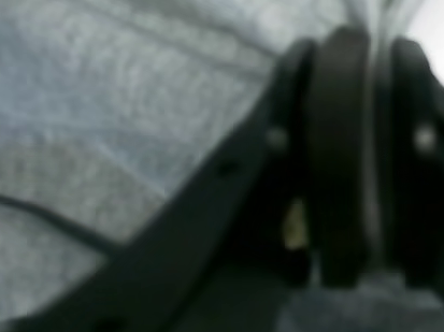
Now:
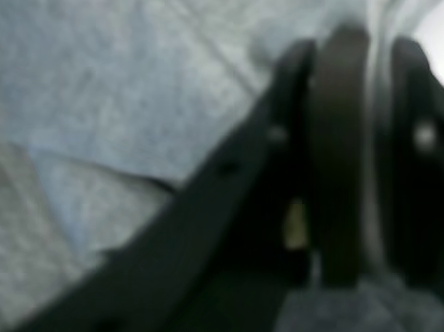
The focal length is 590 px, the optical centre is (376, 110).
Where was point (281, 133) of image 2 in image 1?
on the gripper
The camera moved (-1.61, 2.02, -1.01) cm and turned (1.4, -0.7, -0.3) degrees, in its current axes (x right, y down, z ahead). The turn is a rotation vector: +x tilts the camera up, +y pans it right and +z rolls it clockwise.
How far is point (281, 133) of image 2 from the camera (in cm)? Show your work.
Match in image 1: it moves with the camera, so can't triangulate
Estimated depth ≈ 9.2 cm
